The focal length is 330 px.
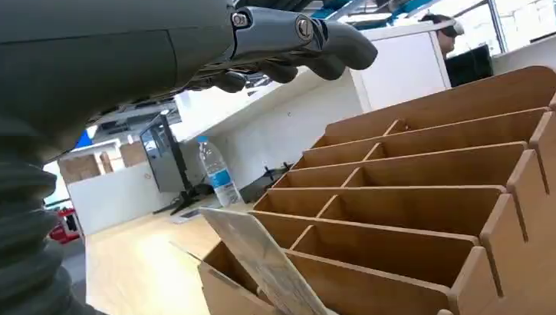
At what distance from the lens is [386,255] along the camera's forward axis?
0.158 m

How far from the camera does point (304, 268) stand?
0.571 feet

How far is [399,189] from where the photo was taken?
17.1 centimetres

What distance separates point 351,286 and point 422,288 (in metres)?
0.039

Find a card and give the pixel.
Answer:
[277, 276]

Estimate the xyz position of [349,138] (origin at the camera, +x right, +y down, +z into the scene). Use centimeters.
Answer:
(6.3, -1.7, 29.6)

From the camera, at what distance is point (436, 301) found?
112mm

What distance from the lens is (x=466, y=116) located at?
0.208 meters

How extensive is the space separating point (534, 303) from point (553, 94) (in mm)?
106

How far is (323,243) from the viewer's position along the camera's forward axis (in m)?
0.199

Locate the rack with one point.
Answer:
[430,198]

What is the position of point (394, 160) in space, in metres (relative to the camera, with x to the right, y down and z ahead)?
(0.070, 0.002, 0.199)

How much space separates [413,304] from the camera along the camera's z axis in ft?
0.400

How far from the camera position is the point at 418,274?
5.76 inches
